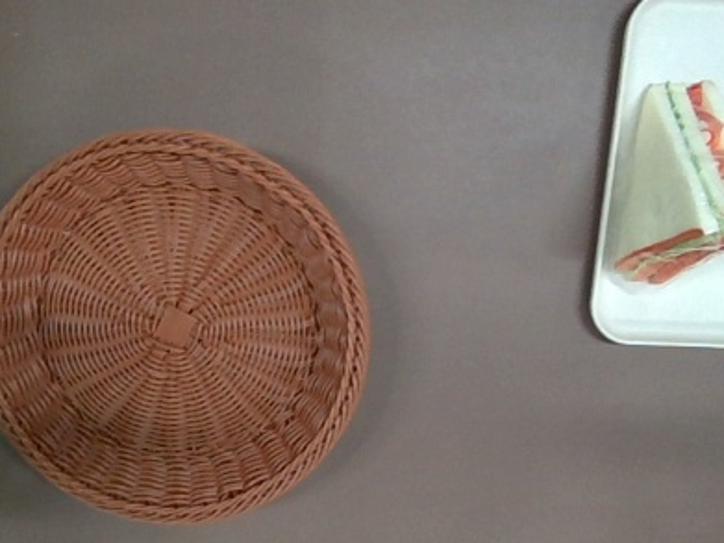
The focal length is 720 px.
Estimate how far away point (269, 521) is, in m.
0.621
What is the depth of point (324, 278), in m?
0.535
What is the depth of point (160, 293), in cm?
56.2
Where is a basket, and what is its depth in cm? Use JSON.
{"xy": [171, 321], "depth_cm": 56.8}
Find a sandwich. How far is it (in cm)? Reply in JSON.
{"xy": [689, 208], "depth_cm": 47.4}
